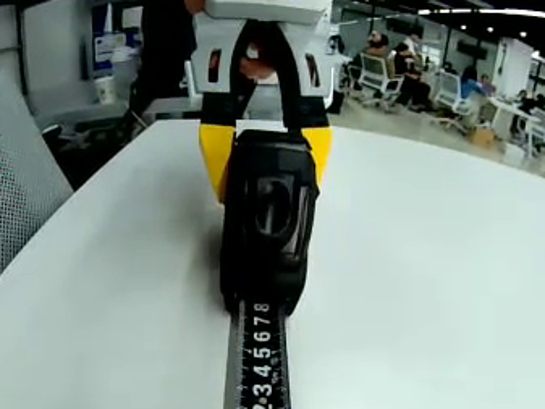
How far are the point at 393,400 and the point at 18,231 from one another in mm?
315

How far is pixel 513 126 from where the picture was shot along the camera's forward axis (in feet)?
12.700

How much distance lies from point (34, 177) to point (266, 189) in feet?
0.821

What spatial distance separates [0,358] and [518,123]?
5.309 meters

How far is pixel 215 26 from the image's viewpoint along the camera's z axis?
19.9 centimetres

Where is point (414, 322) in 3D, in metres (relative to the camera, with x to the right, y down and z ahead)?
(0.087, 0.068, 0.186)

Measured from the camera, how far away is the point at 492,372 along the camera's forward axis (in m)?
0.152

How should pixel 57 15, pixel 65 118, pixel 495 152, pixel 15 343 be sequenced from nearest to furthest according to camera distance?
pixel 15 343, pixel 65 118, pixel 57 15, pixel 495 152

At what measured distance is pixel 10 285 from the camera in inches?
7.16

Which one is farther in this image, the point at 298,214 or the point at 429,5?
the point at 429,5

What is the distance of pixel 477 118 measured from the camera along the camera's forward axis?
404.3 cm

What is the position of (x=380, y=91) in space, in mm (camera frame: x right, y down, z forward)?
(1487, -1630, 4455)

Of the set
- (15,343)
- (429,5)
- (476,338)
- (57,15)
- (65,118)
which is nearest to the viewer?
(15,343)

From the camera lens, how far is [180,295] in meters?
0.191

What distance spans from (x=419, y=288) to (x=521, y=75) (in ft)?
18.716

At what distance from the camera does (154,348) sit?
0.509ft

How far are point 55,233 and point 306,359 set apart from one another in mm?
219

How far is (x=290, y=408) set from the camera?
120 millimetres

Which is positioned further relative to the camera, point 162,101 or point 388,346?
point 162,101

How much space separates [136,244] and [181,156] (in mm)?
184

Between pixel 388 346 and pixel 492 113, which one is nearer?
pixel 388 346

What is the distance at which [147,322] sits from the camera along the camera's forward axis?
0.170 metres

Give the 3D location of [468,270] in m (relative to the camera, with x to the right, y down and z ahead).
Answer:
(0.157, 0.046, 0.238)
